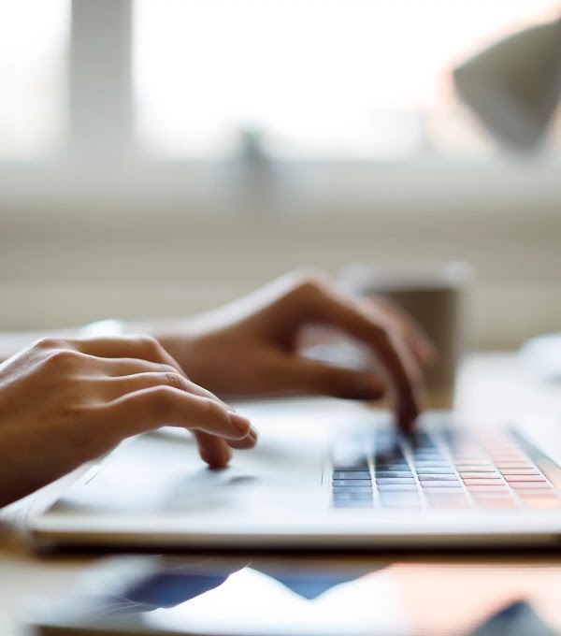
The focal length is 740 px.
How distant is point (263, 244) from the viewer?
55.1 inches

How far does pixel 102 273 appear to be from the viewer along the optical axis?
1.38 m

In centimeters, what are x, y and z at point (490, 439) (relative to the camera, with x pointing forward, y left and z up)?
(55, -16, -9)

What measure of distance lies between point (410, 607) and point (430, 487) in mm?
120

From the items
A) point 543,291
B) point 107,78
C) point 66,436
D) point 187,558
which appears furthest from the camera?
point 107,78

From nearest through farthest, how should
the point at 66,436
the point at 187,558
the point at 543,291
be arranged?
the point at 187,558
the point at 66,436
the point at 543,291

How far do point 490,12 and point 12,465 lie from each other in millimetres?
1411

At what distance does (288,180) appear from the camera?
4.69 feet

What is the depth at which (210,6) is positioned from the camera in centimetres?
155

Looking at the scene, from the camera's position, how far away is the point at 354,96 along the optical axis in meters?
1.53

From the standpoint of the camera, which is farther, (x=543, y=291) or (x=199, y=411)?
(x=543, y=291)

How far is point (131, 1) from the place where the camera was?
152 cm

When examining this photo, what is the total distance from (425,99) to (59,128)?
76cm

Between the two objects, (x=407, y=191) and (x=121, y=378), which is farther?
(x=407, y=191)

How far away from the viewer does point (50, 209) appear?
4.74 ft

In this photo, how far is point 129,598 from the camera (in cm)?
30

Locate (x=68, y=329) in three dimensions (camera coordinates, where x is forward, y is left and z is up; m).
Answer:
(1.23, 0.35, -0.02)

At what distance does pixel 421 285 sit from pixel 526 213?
2.27ft

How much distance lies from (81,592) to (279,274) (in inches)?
42.6

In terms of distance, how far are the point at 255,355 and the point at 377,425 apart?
0.14 metres

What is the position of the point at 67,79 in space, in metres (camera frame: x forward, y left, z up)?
(1.53, 0.44, 0.49)

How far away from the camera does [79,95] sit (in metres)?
1.53

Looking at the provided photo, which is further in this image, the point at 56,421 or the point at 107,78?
the point at 107,78
